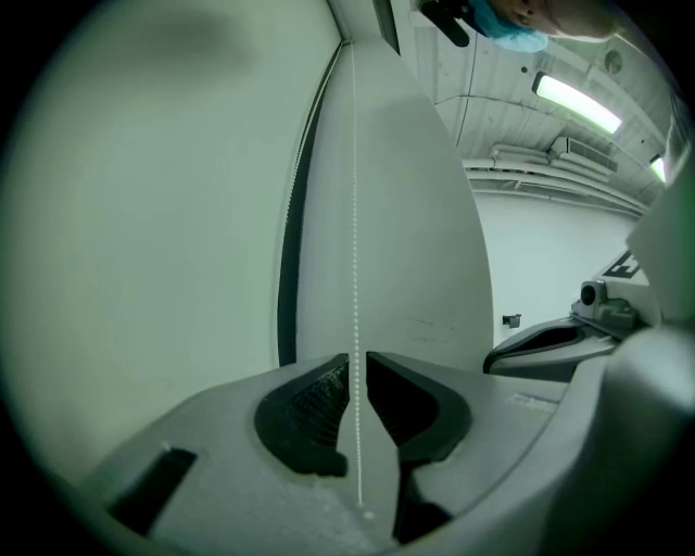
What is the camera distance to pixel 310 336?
186mm

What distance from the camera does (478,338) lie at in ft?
0.440

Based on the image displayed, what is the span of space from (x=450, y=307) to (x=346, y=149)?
264mm

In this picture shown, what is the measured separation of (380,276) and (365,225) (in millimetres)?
64

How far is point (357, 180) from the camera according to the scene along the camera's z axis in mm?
202

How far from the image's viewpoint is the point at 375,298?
172mm

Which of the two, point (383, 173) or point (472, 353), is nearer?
point (472, 353)

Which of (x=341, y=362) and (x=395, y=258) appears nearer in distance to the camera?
(x=341, y=362)

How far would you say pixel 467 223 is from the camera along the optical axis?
154mm

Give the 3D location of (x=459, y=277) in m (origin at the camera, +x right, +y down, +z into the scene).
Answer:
(0.111, 0.000, 0.149)

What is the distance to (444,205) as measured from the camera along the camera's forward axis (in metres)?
0.164

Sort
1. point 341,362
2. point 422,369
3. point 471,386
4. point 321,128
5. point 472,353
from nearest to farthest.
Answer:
point 471,386 → point 422,369 → point 341,362 → point 472,353 → point 321,128

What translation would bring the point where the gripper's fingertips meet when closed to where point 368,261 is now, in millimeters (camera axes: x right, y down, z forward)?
(11, -72, 70)

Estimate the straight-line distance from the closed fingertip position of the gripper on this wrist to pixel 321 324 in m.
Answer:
0.086

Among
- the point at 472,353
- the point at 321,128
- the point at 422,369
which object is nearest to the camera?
the point at 422,369

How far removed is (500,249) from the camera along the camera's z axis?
1.438 m

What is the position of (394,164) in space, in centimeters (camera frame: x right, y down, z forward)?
(5.8, -15.2, 19.1)

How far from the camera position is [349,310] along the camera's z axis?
17.8 centimetres

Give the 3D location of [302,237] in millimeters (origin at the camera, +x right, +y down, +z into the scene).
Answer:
(-65, -54, 210)

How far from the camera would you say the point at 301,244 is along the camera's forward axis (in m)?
0.208

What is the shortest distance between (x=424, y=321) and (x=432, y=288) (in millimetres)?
35

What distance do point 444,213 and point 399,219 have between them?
0.053 meters

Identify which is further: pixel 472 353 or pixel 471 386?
pixel 472 353

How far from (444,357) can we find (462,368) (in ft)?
0.076

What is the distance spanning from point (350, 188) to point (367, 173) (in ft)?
0.108

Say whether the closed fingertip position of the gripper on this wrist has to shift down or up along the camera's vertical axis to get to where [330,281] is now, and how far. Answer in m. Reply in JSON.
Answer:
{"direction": "up", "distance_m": 0.048}

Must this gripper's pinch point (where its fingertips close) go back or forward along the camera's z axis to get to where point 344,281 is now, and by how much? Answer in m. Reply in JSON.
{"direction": "forward", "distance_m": 0.075}
